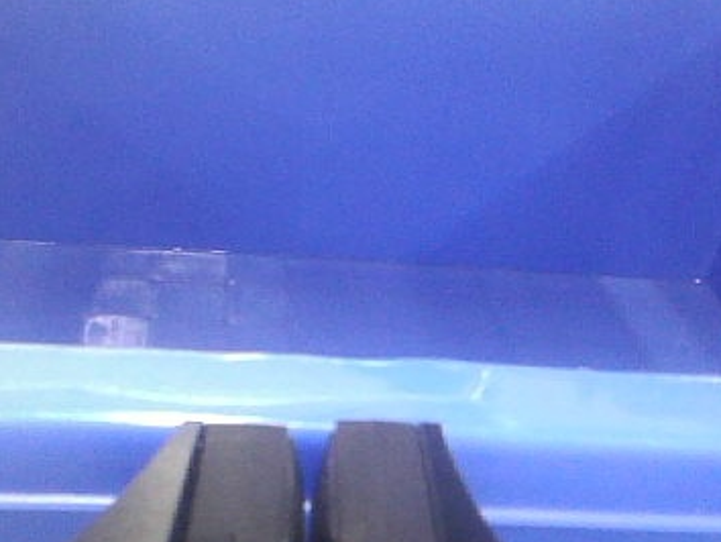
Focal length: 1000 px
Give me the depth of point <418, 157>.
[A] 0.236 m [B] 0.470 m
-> B
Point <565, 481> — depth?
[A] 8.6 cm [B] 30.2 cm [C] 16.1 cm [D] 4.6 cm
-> C
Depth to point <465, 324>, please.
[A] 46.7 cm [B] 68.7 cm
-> A
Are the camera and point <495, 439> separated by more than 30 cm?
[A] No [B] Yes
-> A
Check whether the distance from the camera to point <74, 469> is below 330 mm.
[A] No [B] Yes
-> B
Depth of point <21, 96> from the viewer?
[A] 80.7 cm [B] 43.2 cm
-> B
